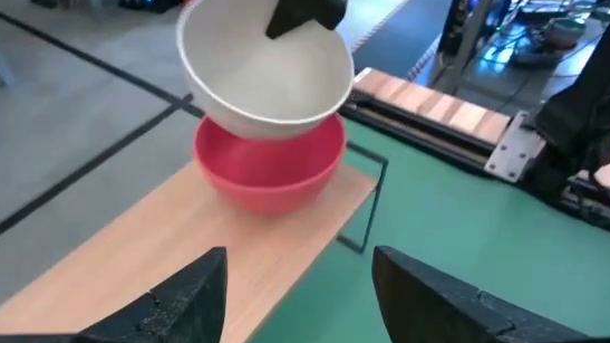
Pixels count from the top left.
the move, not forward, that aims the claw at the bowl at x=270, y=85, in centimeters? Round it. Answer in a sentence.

The horizontal and vertical correction to target the bowl at x=270, y=85 is 1 cm left and 4 cm up.

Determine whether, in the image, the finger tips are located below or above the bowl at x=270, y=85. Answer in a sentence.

The finger tips appear below the bowl at x=270, y=85 in the image.

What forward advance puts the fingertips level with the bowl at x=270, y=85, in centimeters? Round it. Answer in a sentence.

Along where the gripper points, the separation between its tips and the bowl at x=270, y=85 is 26 cm.

